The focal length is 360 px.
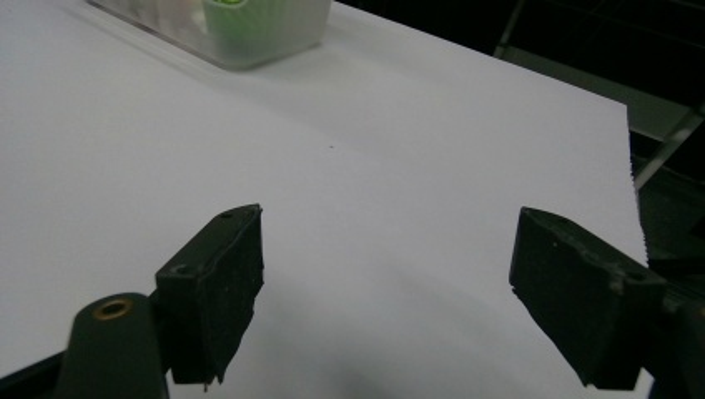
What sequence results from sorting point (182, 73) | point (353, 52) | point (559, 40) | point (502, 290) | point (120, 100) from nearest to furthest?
point (502, 290), point (120, 100), point (182, 73), point (353, 52), point (559, 40)

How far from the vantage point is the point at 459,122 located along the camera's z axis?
0.290 m

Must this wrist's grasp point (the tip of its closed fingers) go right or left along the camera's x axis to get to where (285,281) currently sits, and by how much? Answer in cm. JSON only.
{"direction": "left", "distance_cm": 3.7}

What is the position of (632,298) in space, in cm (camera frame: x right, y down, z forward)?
(5.0, 1.8, 6.5)

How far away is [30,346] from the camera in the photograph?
121 mm

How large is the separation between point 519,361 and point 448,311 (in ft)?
0.108

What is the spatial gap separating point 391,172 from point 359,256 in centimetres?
7.2

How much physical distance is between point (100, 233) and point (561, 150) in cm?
30.5

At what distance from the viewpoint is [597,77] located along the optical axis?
146.5 centimetres

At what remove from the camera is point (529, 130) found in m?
0.298

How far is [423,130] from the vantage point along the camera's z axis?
0.270 m

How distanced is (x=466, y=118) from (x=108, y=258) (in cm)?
26.0

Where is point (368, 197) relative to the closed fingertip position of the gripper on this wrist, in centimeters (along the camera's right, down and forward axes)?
(0.0, -0.8, 9.1)

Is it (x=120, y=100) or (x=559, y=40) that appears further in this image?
(x=559, y=40)

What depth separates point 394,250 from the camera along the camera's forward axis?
17.7 centimetres

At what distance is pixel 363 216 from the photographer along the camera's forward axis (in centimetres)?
19.1

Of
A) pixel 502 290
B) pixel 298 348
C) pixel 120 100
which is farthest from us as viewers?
pixel 120 100

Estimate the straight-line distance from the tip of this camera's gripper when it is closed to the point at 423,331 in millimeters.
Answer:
62

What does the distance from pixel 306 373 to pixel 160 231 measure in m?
0.092

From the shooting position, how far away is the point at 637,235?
0.711 ft

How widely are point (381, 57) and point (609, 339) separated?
1.140 feet

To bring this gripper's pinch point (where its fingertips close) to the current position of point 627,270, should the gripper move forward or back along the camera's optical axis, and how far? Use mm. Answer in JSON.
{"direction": "back", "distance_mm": 45}

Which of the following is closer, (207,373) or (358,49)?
(207,373)

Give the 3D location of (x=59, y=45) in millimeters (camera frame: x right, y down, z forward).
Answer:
(-227, -119, 277)

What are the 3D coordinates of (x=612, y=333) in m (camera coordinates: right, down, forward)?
(0.049, 0.025, 0.067)

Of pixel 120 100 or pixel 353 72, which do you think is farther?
pixel 353 72

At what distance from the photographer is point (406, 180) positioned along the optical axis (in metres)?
0.220
